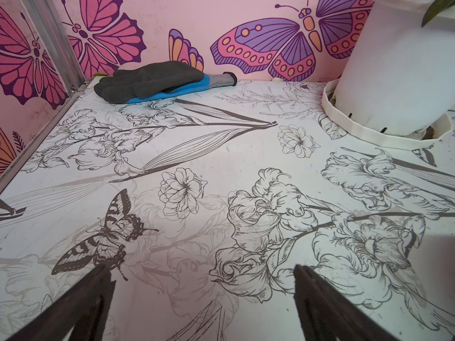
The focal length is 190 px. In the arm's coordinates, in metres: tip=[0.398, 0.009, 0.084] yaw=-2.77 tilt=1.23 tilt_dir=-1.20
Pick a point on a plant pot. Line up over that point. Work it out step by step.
Plant pot: at (412, 68)
Where the gripper would land: (202, 307)
Error right in the image ≈ 0.236 m
Error up in the image ≈ 0.196 m
Image right, in the arm's axes = (cos(yaw), sin(yaw)) = (cos(-2.77), sin(-2.77)) = (-0.932, -0.363)
Image up, in the arm's axes = (-sin(yaw), cos(yaw)) = (0.363, -0.932)
Move = error right × image right + error up × image up = 0.236 × (-0.932, -0.363) + 0.196 × (0.363, -0.932) = (-0.149, -0.268) m
New position = tip + move = (0.398, 0.009) + (-0.149, -0.268) = (0.249, -0.259) m
Distance to move = √((-0.149)² + (-0.268)²) = 0.307 m
Lined up before moving (within 0.02 m)? 0.307 ≥ 0.02, so no
